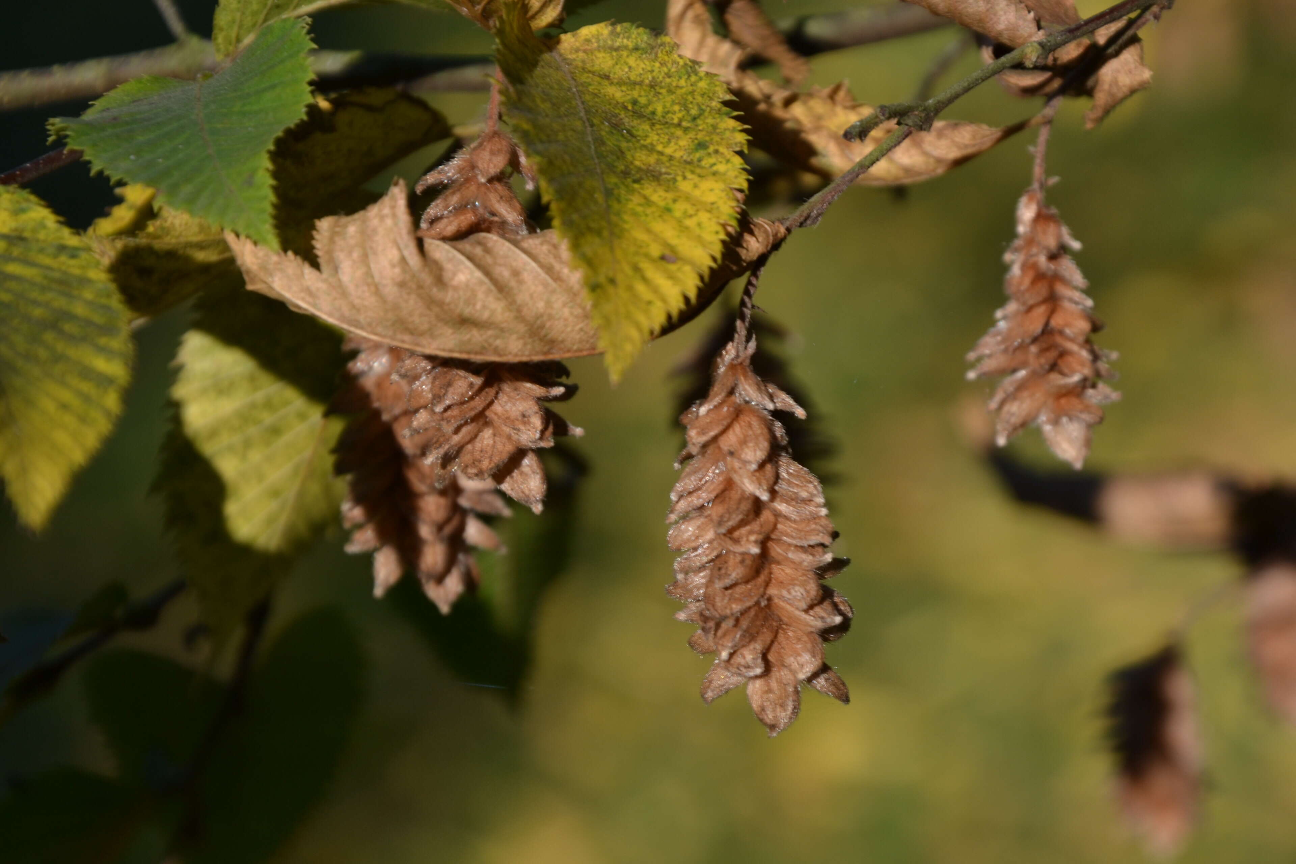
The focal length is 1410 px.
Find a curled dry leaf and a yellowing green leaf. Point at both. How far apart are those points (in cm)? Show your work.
Curled dry leaf: pixel (455, 285), depth: about 17.6 cm
Yellowing green leaf: pixel (625, 167), depth: about 17.8 cm
Offset in the image plane: about 2.6 cm
Depth offset = 17.8 - 17.6 = 0.2 cm
Total distance = sqrt(offset in the image plane^2 + depth offset^2) = sqrt(2.6^2 + 0.2^2) = 2.6 cm
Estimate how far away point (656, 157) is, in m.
0.182
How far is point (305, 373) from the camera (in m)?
0.254
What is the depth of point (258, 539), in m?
0.262
